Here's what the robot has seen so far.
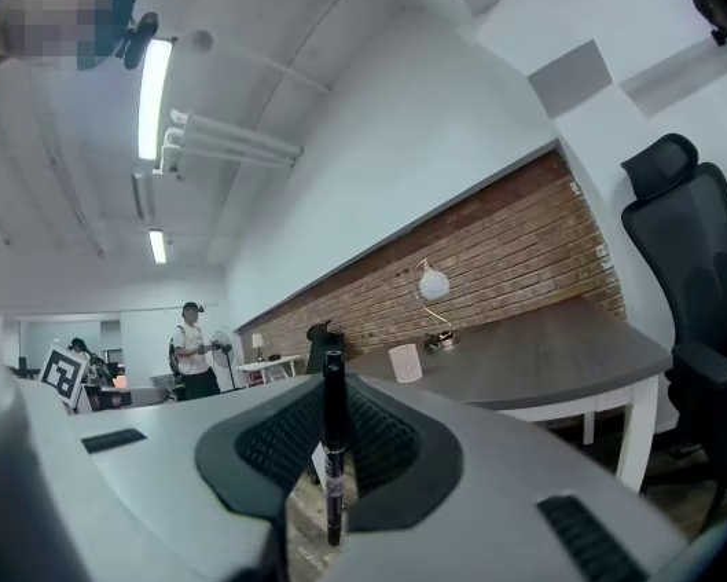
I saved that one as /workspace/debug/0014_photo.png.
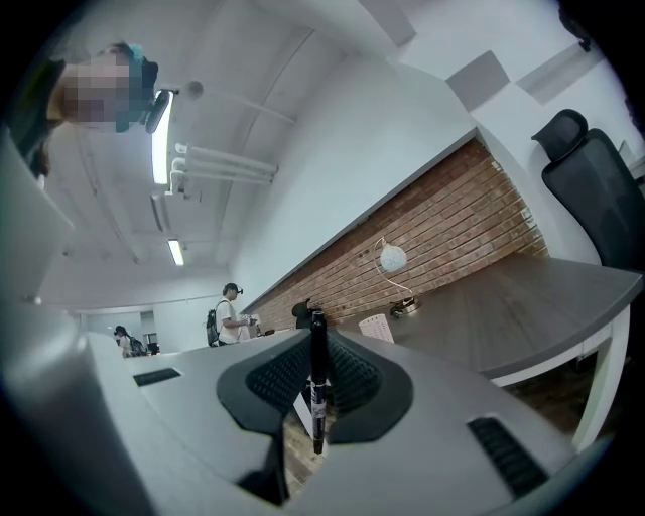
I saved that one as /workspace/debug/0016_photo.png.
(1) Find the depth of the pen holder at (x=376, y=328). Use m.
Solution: about 0.42 metres
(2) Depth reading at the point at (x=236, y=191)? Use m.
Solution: about 2.37 metres
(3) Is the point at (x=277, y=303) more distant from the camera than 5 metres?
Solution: no
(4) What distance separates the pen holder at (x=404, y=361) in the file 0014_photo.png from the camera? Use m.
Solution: about 0.64 metres
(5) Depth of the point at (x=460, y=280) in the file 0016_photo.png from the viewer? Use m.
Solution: about 0.69 metres
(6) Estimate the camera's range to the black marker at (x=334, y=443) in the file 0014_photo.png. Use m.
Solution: about 0.10 metres
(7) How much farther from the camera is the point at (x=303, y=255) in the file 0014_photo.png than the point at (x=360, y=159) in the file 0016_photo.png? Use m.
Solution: 0.95 metres
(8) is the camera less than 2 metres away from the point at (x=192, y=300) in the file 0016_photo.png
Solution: no
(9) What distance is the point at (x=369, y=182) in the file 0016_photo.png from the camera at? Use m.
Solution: about 0.99 metres
